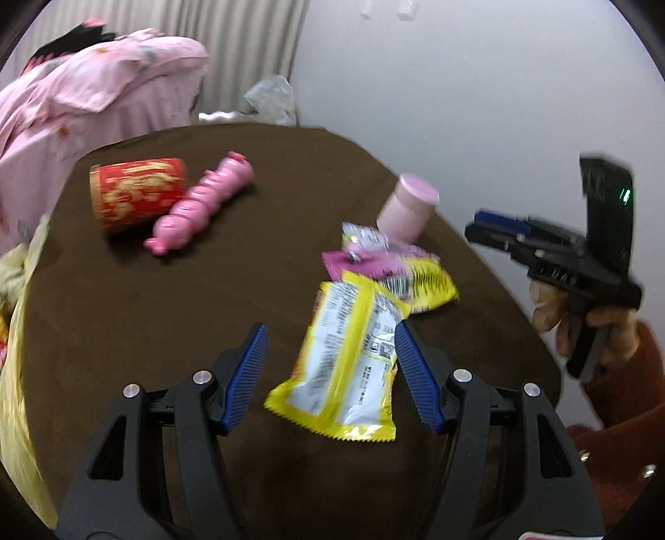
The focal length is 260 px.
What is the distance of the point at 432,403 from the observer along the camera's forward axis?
6.6cm

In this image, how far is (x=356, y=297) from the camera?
0.595 feet

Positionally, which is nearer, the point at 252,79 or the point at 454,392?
the point at 454,392

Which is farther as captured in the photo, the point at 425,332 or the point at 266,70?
the point at 266,70

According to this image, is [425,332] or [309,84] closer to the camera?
[425,332]

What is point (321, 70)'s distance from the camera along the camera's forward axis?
1.19 m

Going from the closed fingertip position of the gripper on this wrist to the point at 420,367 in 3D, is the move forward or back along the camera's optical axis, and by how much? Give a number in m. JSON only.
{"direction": "back", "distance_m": 0.049}

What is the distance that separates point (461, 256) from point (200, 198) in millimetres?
321

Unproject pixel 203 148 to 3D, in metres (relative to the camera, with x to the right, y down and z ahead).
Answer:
(-0.177, -0.165, 0.300)

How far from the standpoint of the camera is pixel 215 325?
158 millimetres

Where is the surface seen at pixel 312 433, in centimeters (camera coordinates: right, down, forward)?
(-1.0, 10.1, 12.9)

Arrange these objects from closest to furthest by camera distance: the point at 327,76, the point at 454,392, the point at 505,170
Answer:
1. the point at 454,392
2. the point at 505,170
3. the point at 327,76

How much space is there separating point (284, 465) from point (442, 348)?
0.16m

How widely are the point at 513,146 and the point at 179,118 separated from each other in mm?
866

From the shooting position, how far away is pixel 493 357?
212mm

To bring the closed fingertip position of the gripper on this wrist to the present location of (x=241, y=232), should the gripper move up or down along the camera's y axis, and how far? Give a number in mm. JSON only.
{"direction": "up", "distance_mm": 65}

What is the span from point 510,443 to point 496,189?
0.61 metres

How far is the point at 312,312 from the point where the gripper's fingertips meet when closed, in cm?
6.0

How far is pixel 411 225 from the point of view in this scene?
0.27 m

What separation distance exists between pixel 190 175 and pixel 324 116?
1.24m

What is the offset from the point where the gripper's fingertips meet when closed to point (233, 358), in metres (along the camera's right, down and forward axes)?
(-0.035, -0.001, -0.045)

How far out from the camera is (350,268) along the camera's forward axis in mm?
211

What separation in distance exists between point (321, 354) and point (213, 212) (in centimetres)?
16.3

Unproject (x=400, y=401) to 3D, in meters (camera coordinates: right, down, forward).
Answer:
(0.050, 0.096, 0.159)

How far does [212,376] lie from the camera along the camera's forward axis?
0.07 metres

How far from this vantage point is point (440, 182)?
66.3cm

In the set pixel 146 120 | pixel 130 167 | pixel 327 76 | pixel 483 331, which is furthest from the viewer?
pixel 327 76
